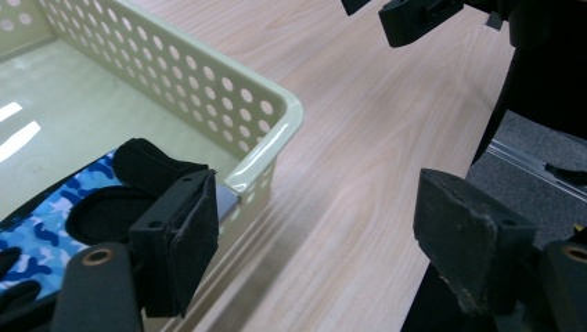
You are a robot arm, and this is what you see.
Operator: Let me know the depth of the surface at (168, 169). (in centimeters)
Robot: 19
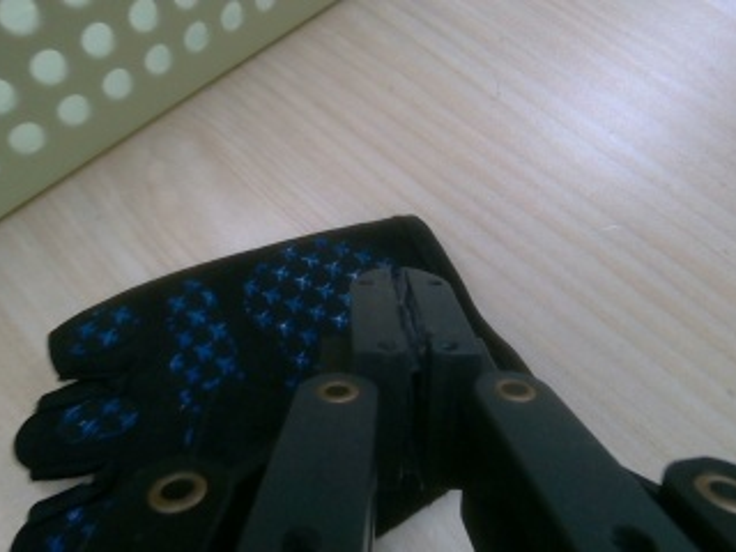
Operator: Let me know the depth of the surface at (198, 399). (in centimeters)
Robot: 11
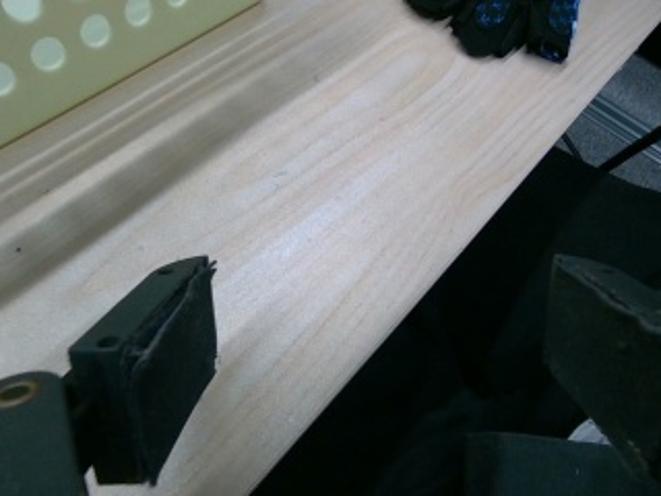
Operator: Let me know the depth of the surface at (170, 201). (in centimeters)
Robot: 13
